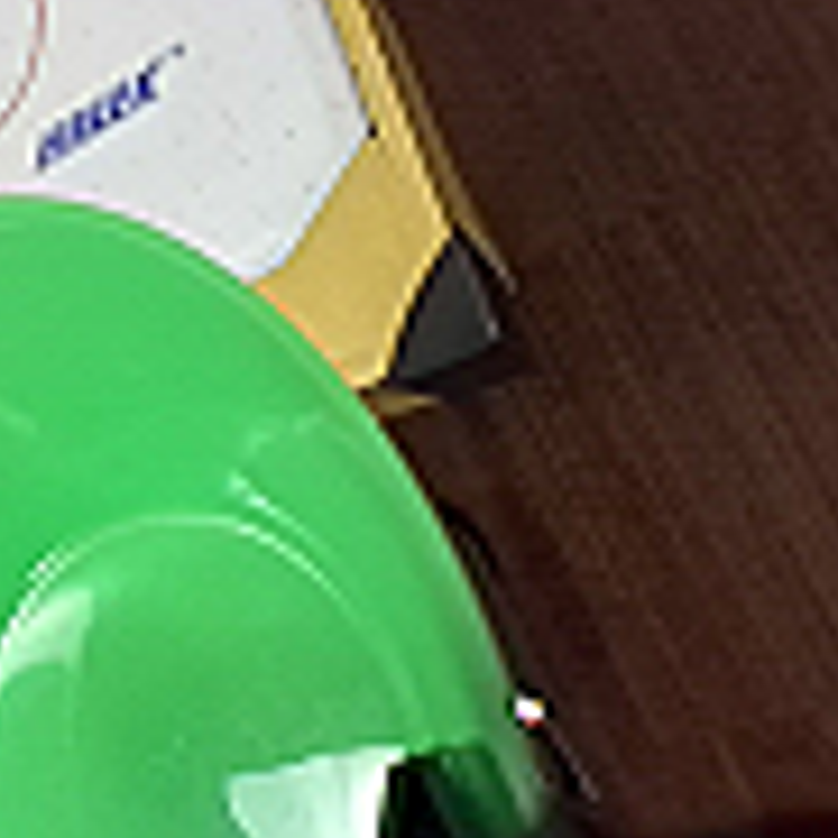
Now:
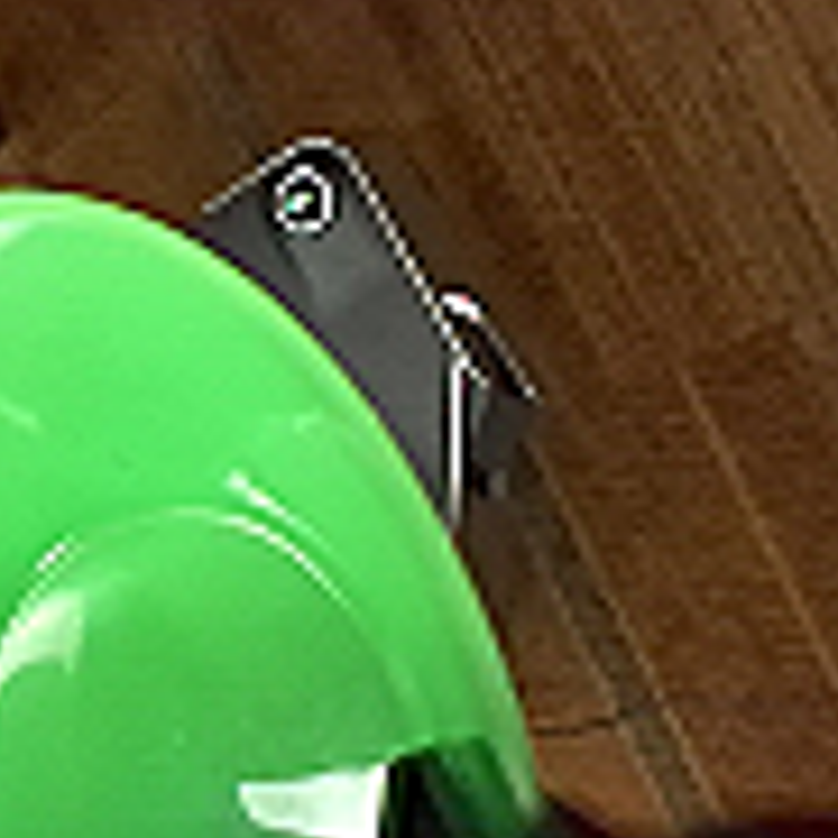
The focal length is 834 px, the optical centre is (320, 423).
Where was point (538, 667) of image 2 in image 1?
out of view
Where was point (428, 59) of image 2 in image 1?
[489, 439]
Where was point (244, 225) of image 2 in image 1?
hidden
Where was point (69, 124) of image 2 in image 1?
hidden
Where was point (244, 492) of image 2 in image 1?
moved
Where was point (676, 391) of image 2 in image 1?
[714, 765]
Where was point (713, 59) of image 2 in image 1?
[744, 478]
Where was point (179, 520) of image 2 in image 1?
moved
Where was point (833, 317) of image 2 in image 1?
out of view
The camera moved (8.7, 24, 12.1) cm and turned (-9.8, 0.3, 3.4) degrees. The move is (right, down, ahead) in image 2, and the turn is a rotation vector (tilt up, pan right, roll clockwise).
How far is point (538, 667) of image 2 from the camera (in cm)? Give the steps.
Match in image 1: out of view, so can't triangulate
Depth by eye ≈ 104.2 cm
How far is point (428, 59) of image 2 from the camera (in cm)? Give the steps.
Match in image 1: (489, 439)
Lens distortion: small
With the camera's turn undone = (489, 439) rotated by (9.8, -0.3, -3.4) degrees = (483, 285)
Shift in y = 285 - 59 = 226 px
Pixels from centre = 285 - 423 = -138 px
Depth = (focal length · move down - pixels from centre · move ahead) / shift = (834 · 24 - (-138) · 12.1) / 226 = (20016 - (-1669.8)) / 226 = 21685.8 / 226 = 96.0 cm
